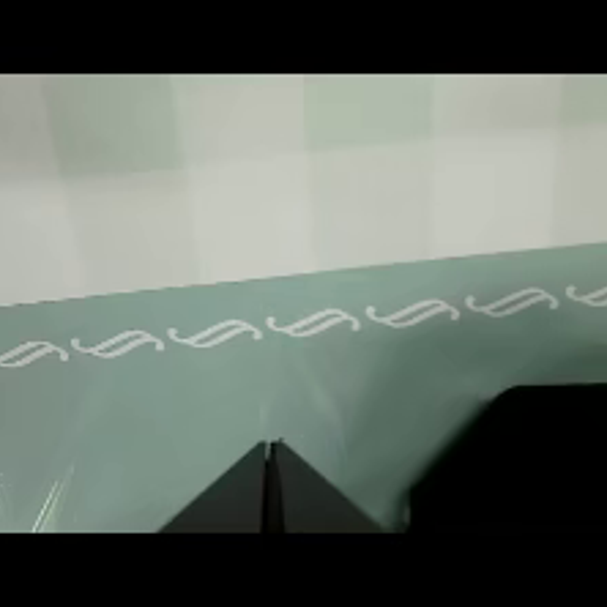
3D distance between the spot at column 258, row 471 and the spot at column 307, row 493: 2.0 cm
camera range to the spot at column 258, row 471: 16.4 cm
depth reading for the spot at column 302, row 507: 14.2 cm
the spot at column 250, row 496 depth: 14.7 cm
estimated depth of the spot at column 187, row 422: 26.9 cm
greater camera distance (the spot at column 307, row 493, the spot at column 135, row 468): The spot at column 135, row 468
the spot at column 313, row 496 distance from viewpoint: 14.8 cm
